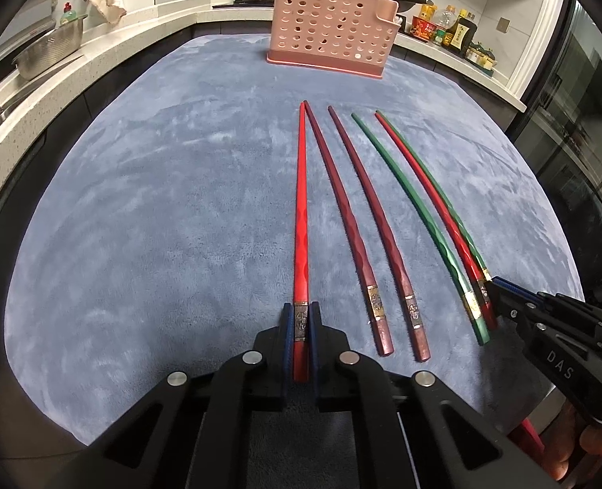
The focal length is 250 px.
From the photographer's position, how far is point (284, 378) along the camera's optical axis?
0.070m

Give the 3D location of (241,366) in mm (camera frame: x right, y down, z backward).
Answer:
(-19, 39, -71)

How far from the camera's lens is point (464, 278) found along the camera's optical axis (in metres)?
0.144

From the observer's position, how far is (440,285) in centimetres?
14.3

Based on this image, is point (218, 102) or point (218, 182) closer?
point (218, 182)

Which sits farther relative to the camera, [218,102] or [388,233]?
[218,102]

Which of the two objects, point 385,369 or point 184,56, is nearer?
point 385,369

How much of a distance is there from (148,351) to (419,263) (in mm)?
170

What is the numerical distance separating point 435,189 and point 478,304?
103mm

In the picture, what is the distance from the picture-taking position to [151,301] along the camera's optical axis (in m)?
0.113

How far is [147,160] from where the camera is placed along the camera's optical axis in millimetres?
162

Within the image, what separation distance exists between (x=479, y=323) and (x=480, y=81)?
3.185 feet

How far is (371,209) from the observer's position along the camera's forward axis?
0.165 metres

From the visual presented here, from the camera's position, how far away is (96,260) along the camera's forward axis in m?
0.117

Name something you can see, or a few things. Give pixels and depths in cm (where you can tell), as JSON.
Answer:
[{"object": "steel bowl", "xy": [48, 55]}, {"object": "pink perforated utensil basket", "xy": [328, 31]}, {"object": "blue-grey mat", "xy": [160, 227], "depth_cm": 13.6}]

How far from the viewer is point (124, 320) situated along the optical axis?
0.105 metres

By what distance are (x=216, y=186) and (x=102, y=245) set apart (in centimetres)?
9.0

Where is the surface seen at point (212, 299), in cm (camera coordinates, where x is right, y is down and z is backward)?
(-4.6, 2.9, -12.0)
